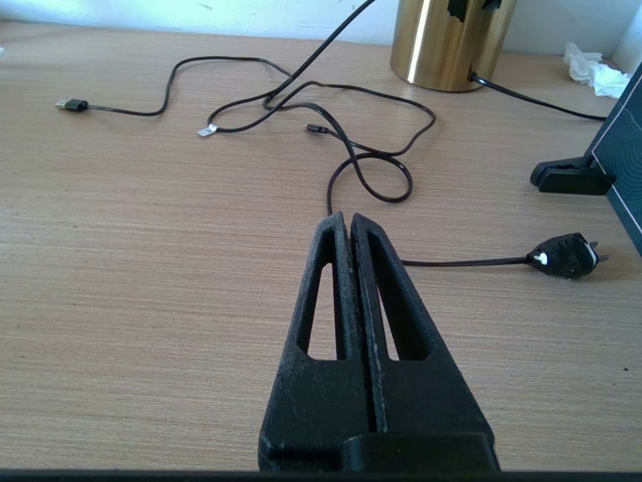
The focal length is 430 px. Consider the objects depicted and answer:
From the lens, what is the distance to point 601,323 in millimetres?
292

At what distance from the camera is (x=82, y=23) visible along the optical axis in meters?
0.565

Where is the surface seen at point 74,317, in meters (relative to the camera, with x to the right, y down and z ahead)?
(-0.158, 0.049, 0.272)

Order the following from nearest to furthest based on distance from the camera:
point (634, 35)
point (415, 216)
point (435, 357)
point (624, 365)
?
1. point (435, 357)
2. point (624, 365)
3. point (415, 216)
4. point (634, 35)

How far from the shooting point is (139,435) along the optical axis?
0.739ft

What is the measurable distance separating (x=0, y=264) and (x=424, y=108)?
15.88 inches

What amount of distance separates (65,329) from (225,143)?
21.3cm

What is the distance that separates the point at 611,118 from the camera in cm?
38.2

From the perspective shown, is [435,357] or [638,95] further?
[638,95]

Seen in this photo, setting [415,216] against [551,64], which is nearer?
[415,216]

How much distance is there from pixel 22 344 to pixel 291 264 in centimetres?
17.5

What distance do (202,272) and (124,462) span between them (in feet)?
0.410

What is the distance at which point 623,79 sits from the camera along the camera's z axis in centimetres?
48.4

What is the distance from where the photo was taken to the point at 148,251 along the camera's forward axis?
311 millimetres

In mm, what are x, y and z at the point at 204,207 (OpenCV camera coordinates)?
(-93, -27, 344)

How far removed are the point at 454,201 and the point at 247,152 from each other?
187mm

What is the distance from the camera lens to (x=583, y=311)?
298 millimetres

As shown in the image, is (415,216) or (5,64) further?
(5,64)

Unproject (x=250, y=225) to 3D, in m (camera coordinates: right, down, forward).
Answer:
(-0.055, -0.012, 0.333)

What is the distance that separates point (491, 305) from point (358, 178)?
153 millimetres

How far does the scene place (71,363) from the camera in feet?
0.822

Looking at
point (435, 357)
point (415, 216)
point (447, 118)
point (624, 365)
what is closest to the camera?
point (435, 357)

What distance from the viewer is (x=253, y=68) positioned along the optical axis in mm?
503
